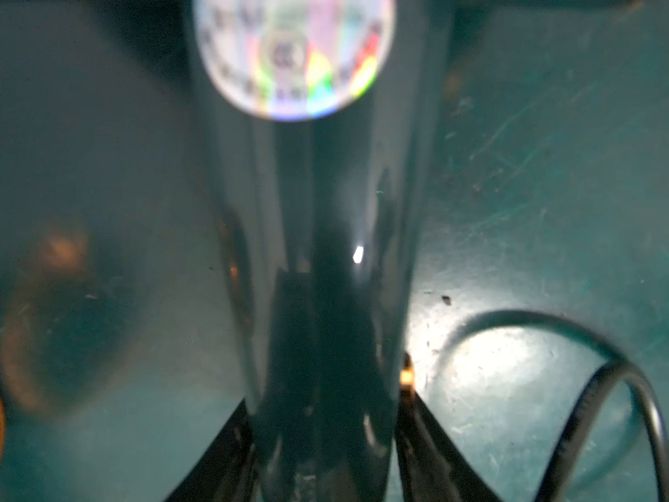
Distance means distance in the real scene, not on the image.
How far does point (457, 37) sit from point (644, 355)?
112 millimetres

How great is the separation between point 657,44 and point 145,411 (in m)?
0.182

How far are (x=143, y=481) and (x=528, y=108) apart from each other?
18.0 centimetres

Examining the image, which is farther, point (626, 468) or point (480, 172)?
point (626, 468)

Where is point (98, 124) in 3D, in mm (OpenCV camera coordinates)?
(-63, -31, 73)

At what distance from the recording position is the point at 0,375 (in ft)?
0.324

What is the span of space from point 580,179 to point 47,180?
0.148 metres

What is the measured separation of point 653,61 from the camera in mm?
68

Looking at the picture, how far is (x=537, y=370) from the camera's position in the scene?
0.316 ft

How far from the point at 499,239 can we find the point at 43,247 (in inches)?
5.34

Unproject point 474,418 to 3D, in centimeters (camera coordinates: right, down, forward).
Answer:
(5.0, 5.6, 10.3)

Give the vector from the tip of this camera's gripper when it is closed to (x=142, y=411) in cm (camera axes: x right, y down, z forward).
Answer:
(-6.9, 0.7, 0.7)

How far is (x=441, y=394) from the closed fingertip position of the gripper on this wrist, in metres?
0.038

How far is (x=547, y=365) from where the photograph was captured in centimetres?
9.6

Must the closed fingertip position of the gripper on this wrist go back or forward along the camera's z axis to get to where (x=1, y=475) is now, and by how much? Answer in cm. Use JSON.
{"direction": "forward", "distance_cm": 1.7}

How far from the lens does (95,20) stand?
66 millimetres

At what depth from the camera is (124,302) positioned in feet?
0.294

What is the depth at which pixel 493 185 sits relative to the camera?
78 millimetres

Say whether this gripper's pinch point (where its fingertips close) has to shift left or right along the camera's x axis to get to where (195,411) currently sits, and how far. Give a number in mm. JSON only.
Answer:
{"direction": "left", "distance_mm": 50}

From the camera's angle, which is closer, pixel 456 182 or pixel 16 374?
pixel 456 182

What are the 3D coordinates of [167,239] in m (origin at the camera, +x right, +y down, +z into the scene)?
(-0.050, -0.003, 0.083)

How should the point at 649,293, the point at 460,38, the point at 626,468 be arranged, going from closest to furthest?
the point at 460,38, the point at 649,293, the point at 626,468

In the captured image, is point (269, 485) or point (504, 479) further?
point (504, 479)

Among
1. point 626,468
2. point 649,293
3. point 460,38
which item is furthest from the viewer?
point 626,468

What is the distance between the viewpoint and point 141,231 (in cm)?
8.2

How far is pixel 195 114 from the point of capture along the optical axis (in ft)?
0.237

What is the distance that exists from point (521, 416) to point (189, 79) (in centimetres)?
14.4
